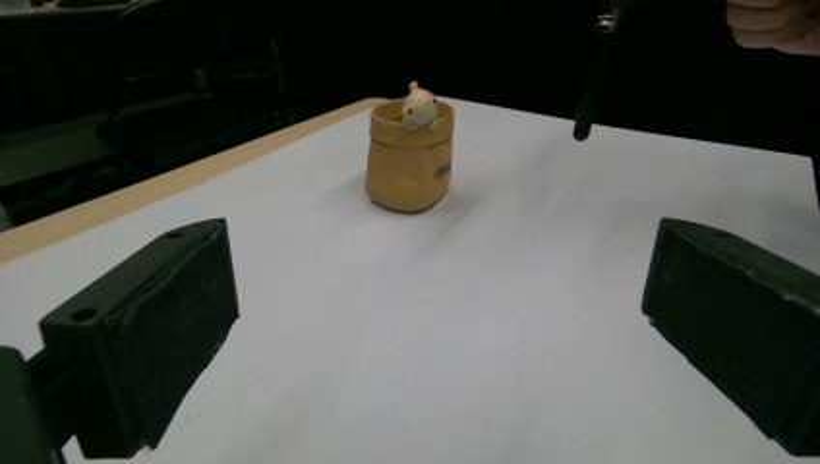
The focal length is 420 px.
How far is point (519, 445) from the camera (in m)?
0.193
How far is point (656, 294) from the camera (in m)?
0.076
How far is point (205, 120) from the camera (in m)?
1.305
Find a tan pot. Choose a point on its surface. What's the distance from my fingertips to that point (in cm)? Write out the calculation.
Where the fingertips would meet: pixel (447, 239), depth ≈ 11.2 cm
Tan pot: pixel (410, 153), depth ≈ 33.8 cm
Forward = object depth - fingertip depth = 33.8 - 11.2 = 22.6 cm
Right of the fingertips ≈ -0.9 cm
Down from the fingertips ≈ -6.5 cm
Total distance = √(forward² + right² + down²) = √(22.6² + (-0.9)² + (-6.5)²) = 23.5 cm
